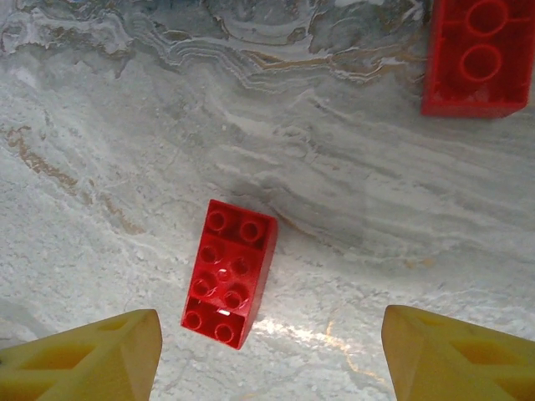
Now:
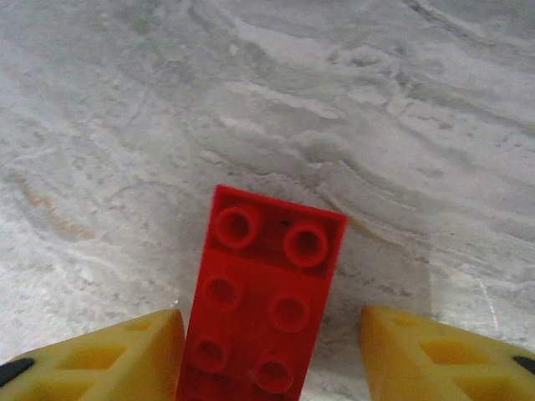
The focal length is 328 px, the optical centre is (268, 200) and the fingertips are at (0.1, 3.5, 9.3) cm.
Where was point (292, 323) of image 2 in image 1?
[246, 273]
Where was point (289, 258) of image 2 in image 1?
[242, 237]
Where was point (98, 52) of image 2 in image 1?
[153, 128]
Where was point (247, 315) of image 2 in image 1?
[222, 268]
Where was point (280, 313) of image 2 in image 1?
[237, 267]
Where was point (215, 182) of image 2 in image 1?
[213, 200]
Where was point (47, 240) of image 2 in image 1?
[119, 234]
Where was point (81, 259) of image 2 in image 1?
[137, 245]
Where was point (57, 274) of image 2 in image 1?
[123, 254]
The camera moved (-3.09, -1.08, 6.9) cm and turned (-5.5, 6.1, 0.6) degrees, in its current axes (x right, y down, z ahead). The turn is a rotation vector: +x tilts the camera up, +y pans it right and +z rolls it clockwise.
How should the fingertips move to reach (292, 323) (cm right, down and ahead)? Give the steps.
Match in image 1: (246, 273)
Lens distortion: small
With the camera's turn undone = (246, 273) rotated by (5.5, -6.1, -0.6) degrees = (212, 242)
Parallax in y = 242 - 323 = -81 px
Pixels from centre = 242 - 200 = 42 px
Depth = (focal length · move down - pixels from centre · move ahead) / parallax = (328 · (-1.08) - 42 · 6.9) / (-81) = (-354.24 - 289.8) / (-81) = -644.04 / (-81) = 8.0 cm
Right of the camera = (x - centre x) · depth / focal length = (292 - 268) · 8.0 / 328 = 0.6 cm
Down from the camera = (y - centre y) · depth / focal length = (323 - 200) · 8.0 / 328 = 3.0 cm
Offset = (right, down, depth) - fingertips = (0.6, 3.0, 8.0) - (0.1, 3.5, 9.3) = (0.5, -0.5, -1.3) cm
Would closing now pinch that exact spot? maybe
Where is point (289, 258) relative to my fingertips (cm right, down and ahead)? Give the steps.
Match in image 1: (242, 237)
Lens distortion: small
With the camera's turn undone = (242, 237) rotated by (5.5, -6.1, -0.6) degrees = (207, 206)
Parallax in x = 207 - 289 = -82 px
Pixels from centre = 207 - 268 = -61 px
Depth = (focal length · move right - pixels from centre · move ahead) / parallax = (328 · (-3.09) - (-61) · 6.9) / (-82) = (-1013.52 - (-420.9)) / (-82) = -592.62 / (-82) = 7.2 cm
Right of the camera = (x - centre x) · depth / focal length = (289 - 268) · 7.2 / 328 = 0.5 cm
Down from the camera = (y - centre y) · depth / focal length = (258 - 200) · 7.2 / 328 = 1.3 cm
Offset = (right, down, depth) - fingertips = (0.5, 1.3, 7.2) - (0.1, 3.5, 9.3) = (0.4, -2.2, -2.1) cm
Would closing now pinch that exact spot? no
